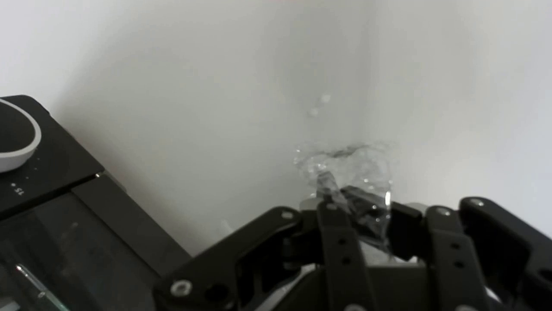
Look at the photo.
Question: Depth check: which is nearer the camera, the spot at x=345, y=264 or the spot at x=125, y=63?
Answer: The spot at x=345, y=264.

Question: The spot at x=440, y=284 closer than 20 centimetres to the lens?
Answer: Yes.

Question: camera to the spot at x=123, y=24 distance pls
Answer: 21 centimetres.

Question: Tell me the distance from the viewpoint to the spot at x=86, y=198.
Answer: 18 centimetres.

